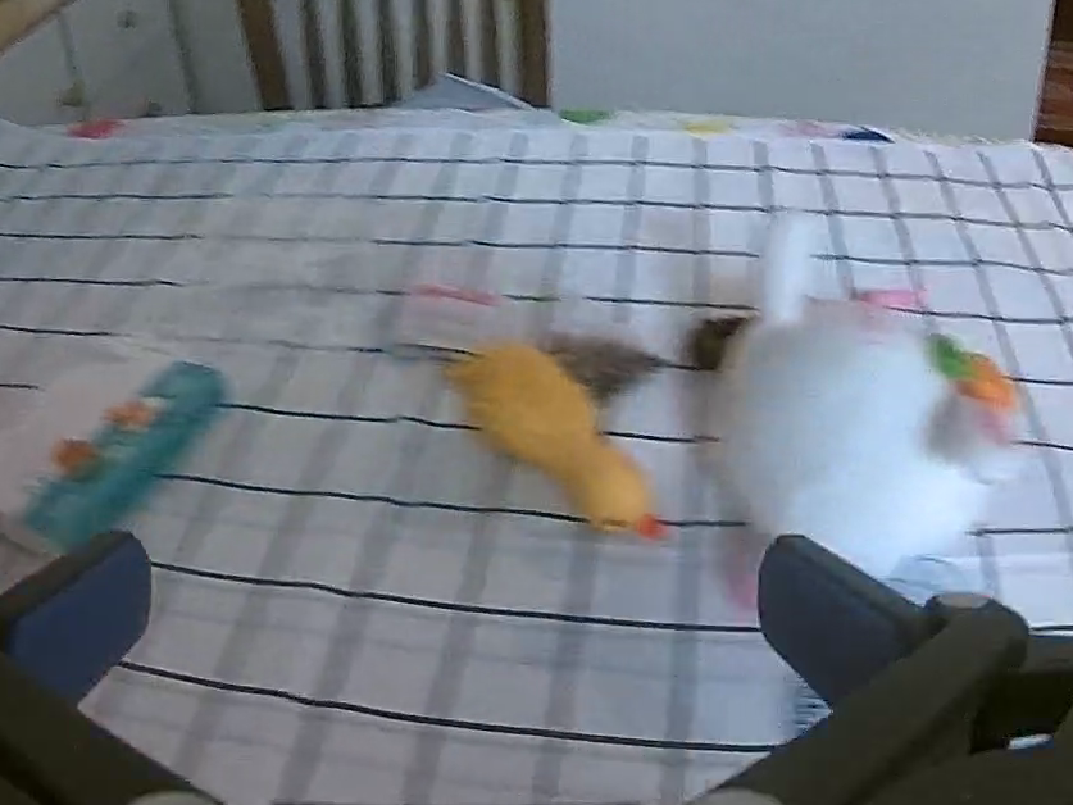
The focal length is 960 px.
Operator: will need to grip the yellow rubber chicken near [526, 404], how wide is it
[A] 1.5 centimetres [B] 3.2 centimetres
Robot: [B]
